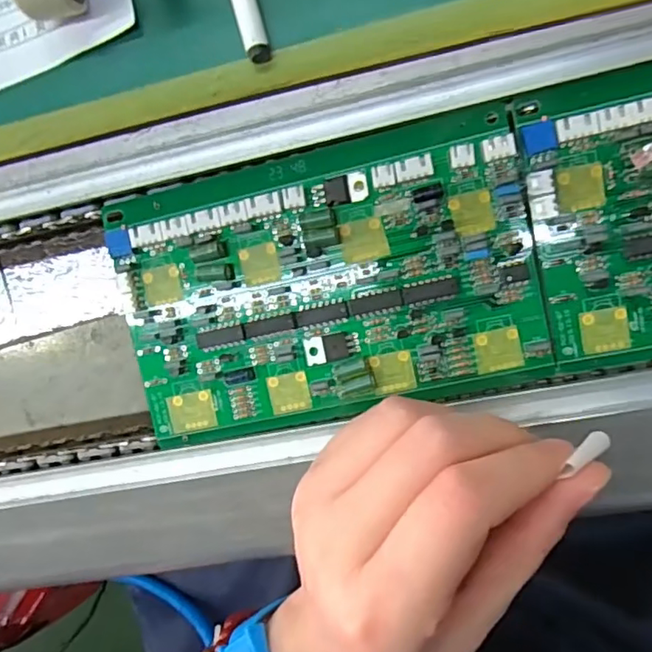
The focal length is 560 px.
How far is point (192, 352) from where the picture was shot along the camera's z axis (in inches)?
8.68

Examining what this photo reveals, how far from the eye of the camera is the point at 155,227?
21.3 centimetres

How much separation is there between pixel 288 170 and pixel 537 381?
0.120 metres

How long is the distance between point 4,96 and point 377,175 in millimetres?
143

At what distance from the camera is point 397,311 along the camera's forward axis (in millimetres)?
208

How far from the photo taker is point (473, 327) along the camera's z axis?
0.674 feet

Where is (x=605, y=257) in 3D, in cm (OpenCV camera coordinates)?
(9.7, -2.4, 19.6)

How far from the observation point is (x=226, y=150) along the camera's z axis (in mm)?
209

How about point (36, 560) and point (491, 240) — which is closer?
point (491, 240)

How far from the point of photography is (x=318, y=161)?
0.208 meters

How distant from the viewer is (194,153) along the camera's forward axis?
0.209 m

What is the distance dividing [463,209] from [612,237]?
51 mm

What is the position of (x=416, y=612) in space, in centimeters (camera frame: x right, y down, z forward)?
(2.1, 6.7, 13.2)

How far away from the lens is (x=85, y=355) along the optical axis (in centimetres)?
34.2

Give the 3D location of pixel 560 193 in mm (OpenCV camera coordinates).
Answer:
(82, -46, 198)

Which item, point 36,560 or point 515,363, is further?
point 36,560

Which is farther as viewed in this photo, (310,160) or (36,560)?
(36,560)

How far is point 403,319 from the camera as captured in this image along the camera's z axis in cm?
20.8

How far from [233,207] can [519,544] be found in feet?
0.477

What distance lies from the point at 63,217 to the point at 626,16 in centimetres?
21.4

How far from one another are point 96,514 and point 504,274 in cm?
18.2
